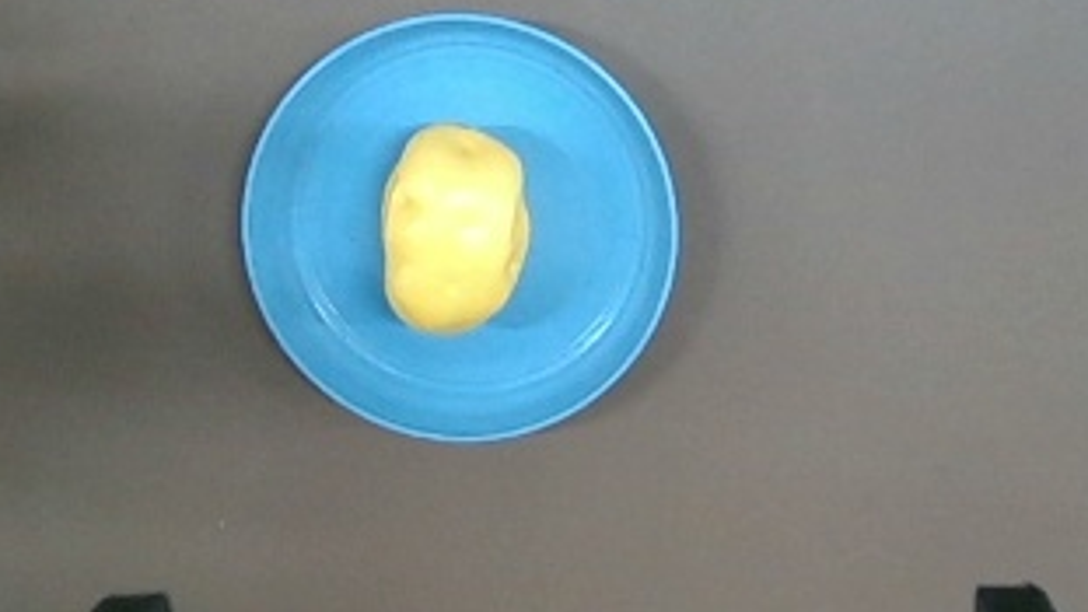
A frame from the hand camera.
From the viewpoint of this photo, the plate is 635 mm away.
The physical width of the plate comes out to 199 mm.
